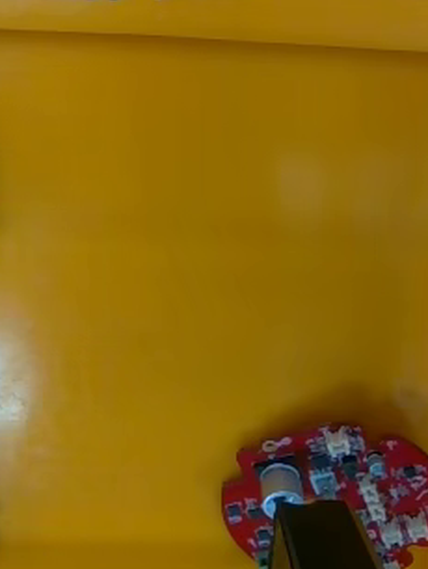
Would you say the spot at (77, 71) or the spot at (389, 235) is farther from the camera?
spot at (389, 235)

How far is it from the spot at (149, 473) over to the spot at (425, 173) in inches? No need to be exact. Leave out the unit.
6

How much farther into the scene does the spot at (207, 566) lie than the spot at (425, 173) in inches? No need to be exact. Leave out the unit.
3

closer one? the spot at (149, 473) / the spot at (15, 185)
spot at (15, 185)

Give the depth of the spot at (268, 155) relative to the camera. Report lengths in inches. No need to be exact. Leave out the unit.
10

